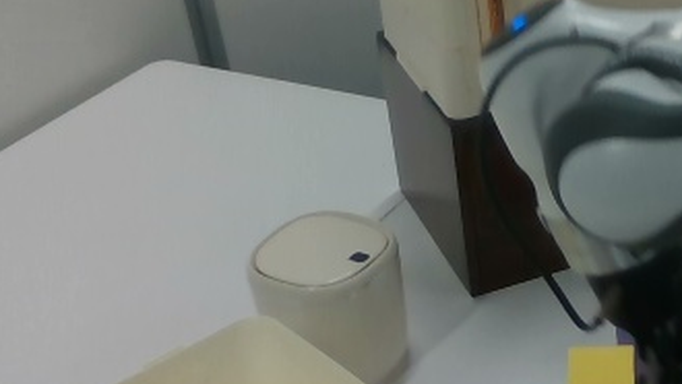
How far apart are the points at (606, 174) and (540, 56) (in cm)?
12.6
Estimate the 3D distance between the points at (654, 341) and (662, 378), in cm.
2.8
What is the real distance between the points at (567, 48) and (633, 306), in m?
0.190
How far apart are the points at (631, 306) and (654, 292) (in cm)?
1.9
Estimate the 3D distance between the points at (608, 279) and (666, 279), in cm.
3.9
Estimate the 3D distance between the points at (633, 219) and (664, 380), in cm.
21.7
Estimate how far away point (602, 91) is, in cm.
70.6
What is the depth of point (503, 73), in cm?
79.3
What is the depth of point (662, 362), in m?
0.875
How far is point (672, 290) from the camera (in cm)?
86.0
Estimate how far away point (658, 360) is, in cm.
87.4
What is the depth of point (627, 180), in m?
0.686
